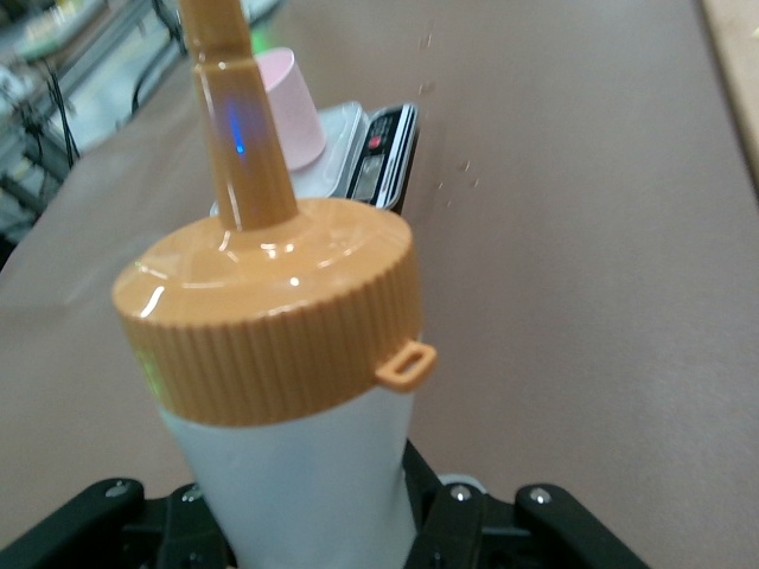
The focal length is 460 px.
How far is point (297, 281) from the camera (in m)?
0.065
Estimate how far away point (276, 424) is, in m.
0.068
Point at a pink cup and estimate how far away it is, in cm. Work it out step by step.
Location: (293, 112)
Edge pixels: (276, 47), (309, 163)
Apparent size = sqrt((309 - 276)^2 + (163 - 47)^2) = 121 px
Physical size ≈ 10.3 cm
Distance from the camera = focal length * physical size / apparent size = 460 * 10.3 / 121 = 39.2 cm
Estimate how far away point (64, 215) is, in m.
0.689
